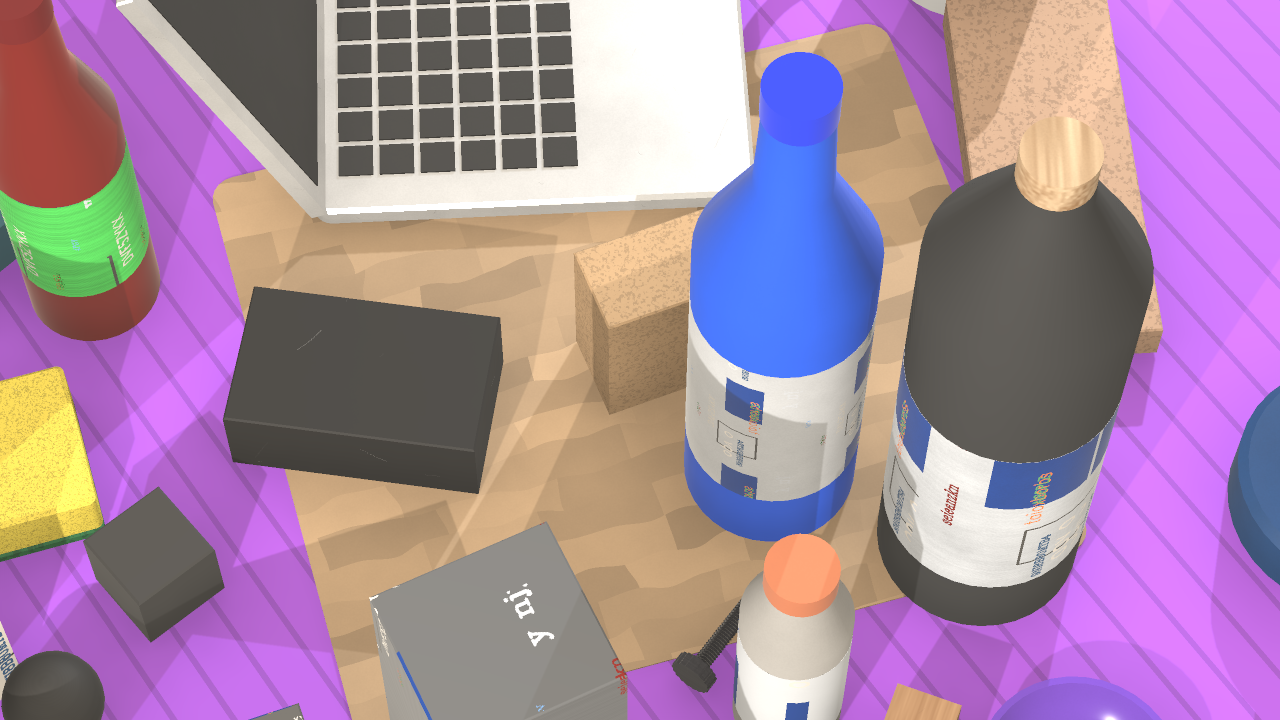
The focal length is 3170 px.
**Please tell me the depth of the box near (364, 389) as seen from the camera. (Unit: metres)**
1.38 metres, roughly.

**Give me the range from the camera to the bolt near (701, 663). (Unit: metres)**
Roughly 1.34 metres.

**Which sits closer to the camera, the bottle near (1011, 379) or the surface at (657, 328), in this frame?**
Pretty sure it's the bottle near (1011, 379).

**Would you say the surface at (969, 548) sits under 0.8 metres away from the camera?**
No

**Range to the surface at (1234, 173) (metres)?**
1.49 metres or so.

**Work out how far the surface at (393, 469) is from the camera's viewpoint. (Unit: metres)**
That's 1.39 metres.

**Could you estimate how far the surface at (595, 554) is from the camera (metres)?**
I'd estimate 1.39 metres.

